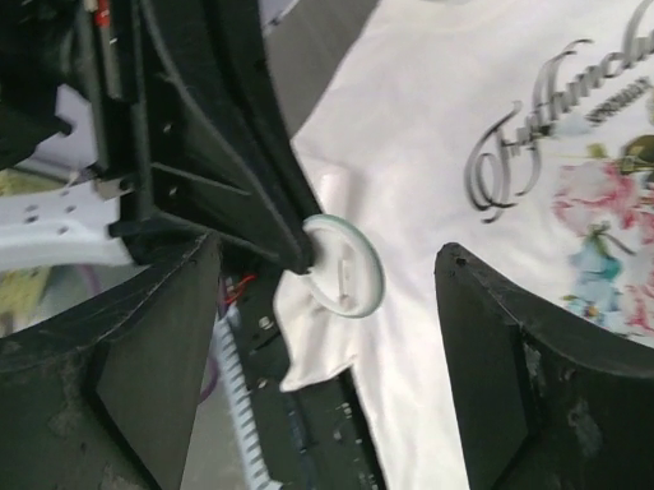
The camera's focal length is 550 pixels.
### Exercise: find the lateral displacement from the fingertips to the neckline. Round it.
Just about 10 cm to the right.

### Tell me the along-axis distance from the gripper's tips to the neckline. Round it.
33 cm ahead.

